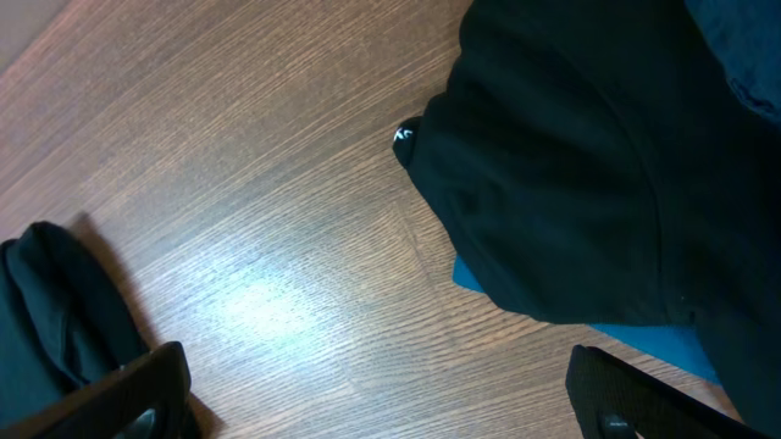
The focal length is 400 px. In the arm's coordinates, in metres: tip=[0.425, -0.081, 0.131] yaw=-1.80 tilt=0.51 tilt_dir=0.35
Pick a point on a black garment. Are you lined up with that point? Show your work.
Black garment: pixel (587, 156)
Going straight down, the gripper lands at: (457, 279)
Offset right in the image: about 0.064 m
Offset up in the image: about 0.064 m
Image right, in the arm's axes = (cos(yaw), sin(yaw)) = (cos(-1.80), sin(-1.80)) = (-0.227, -0.974)
Image up, in the arm's axes = (-sin(yaw), cos(yaw)) = (0.974, -0.227)
Move = offset right * image right + offset up * image up = 0.064 * (-0.227, -0.974) + 0.064 * (0.974, -0.227) = (0.048, -0.077) m
Goal = tip + move = (0.425, -0.081) + (0.048, -0.077) = (0.473, -0.158) m
Length of the move = sqrt(0.048^2 + (-0.077)^2) = 0.091 m
Lined up (within 0.02 m)? 0.091 >= 0.02, so no
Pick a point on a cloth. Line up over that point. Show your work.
Cloth: pixel (665, 342)
Going straight down, the gripper lands at: (457, 279)
Offset right in the image: about 0.103 m
Offset up in the image: about -0.026 m
Image right, in the arm's axes = (cos(yaw), sin(yaw)) = (cos(-1.80), sin(-1.80)) = (-0.227, -0.974)
Image up, in the arm's axes = (-sin(yaw), cos(yaw)) = (0.974, -0.227)
Move = offset right * image right + offset up * image up = 0.103 * (-0.227, -0.974) + (-0.026) * (0.974, -0.227) = (-0.049, -0.094) m
Goal = tip + move = (0.425, -0.081) + (-0.049, -0.094) = (0.376, -0.175) m
Length of the move = sqrt((-0.049)^2 + (-0.094)^2) = 0.106 m
Lined up before the move (within 0.02 m)? 0.106 >= 0.02, so no
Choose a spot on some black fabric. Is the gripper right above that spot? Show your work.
Black fabric: pixel (68, 334)
Going straight down, the gripper lands at: (457, 279)
Offset right in the image: about -0.300 m
Offset up in the image: about -0.059 m
Image right, in the arm's axes = (cos(yaw), sin(yaw)) = (cos(-1.80), sin(-1.80)) = (-0.227, -0.974)
Image up, in the arm's axes = (-sin(yaw), cos(yaw)) = (0.974, -0.227)
Move = offset right * image right + offset up * image up = -0.300 * (-0.227, -0.974) + (-0.059) * (0.974, -0.227) = (0.011, 0.306) m
Goal = tip + move = (0.425, -0.081) + (0.011, 0.306) = (0.436, 0.225) m
Length of the move = sqrt(0.011^2 + 0.306^2) = 0.306 m
Lined up (within 0.02 m)? 0.306 >= 0.02, so no
